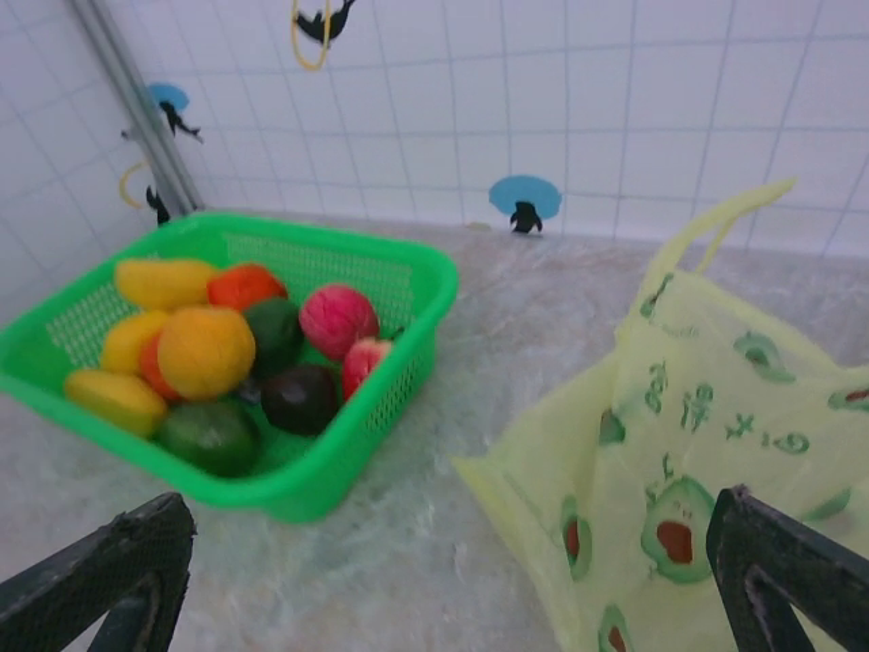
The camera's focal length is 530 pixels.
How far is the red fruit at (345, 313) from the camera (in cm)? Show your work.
True size: about 6.2 cm
Opposite edges: (308, 340), (366, 299)
Size in pixels = sqrt((366 - 308)^2 + (340 - 299)^2) = 71 px
Depth = focal length * true size / size in pixels = 530 * 6.2 / 71 = 46.3 cm
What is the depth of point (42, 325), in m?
0.483
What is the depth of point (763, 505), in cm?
8.2
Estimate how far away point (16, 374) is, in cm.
45.1
